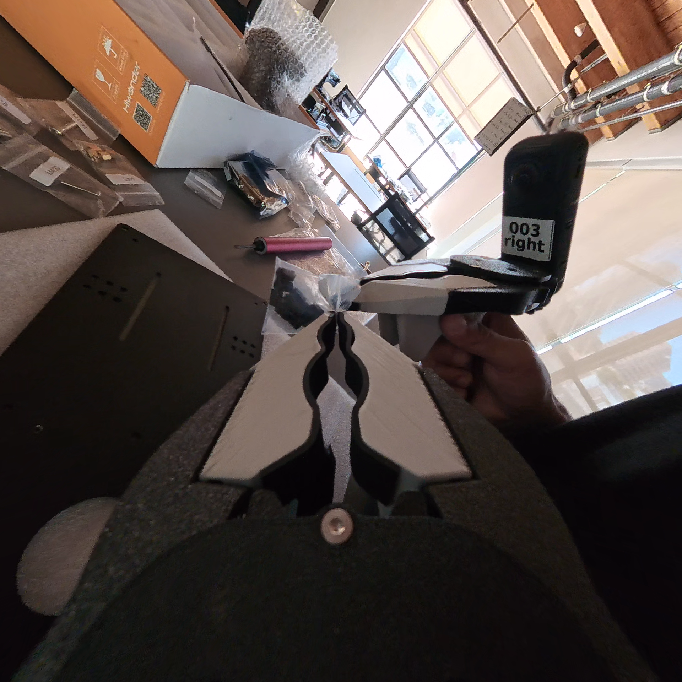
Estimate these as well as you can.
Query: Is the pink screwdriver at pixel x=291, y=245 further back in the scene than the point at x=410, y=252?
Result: No
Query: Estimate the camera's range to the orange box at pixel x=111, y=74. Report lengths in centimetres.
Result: 24.7 cm
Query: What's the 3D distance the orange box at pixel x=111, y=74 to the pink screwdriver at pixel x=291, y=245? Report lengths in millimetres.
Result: 210 mm
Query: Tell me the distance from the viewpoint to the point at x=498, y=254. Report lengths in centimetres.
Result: 417.7 cm
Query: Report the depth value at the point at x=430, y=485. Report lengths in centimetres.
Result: 6.3 cm
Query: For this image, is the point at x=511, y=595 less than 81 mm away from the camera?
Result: Yes
